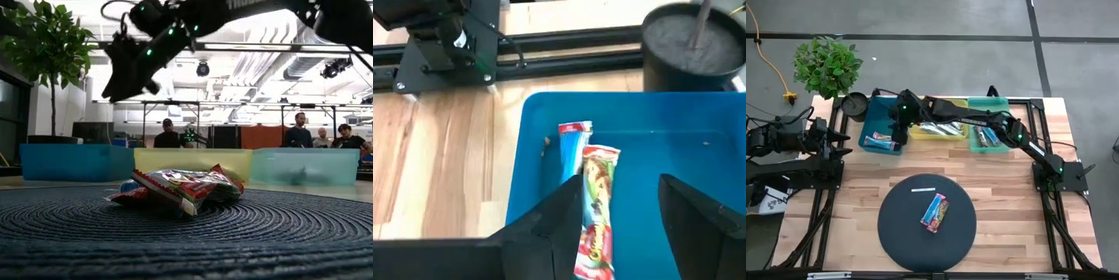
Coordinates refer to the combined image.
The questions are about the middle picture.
Operator: What translation, sideways and vertical only, points the jaws at the black pot seen at (698, 46)?
Robot: 98 millimeters to the right / 55 millimeters up
Operator: How much approach distance remains between the fingertips and the black pot seen at (698, 46)?
Robot: 191 millimeters
